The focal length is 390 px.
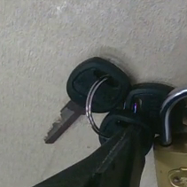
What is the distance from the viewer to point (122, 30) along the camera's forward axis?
0.147 m

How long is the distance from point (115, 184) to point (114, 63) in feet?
0.207

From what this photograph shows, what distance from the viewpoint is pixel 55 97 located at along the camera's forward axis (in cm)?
17.2

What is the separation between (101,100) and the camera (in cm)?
15.8

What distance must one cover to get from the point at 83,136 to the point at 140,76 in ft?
0.135

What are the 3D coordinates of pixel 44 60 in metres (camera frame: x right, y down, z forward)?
(-0.018, -0.013, 0.165)

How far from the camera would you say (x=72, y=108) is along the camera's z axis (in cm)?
17.0

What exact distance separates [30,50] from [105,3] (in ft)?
0.127

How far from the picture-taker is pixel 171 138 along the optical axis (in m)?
0.153

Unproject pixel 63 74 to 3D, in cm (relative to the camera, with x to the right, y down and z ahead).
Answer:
(-1.1, -0.8, 16.5)

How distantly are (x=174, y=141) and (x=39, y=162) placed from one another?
6.9 cm

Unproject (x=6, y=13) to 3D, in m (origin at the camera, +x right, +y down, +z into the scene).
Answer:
(-0.032, -0.031, 0.160)

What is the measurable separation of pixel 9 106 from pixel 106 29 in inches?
2.35

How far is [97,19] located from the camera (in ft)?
0.485

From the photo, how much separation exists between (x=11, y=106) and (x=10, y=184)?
45 millimetres

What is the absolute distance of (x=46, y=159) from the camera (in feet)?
0.626

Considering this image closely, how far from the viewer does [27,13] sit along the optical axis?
157mm

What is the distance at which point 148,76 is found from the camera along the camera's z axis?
152 mm
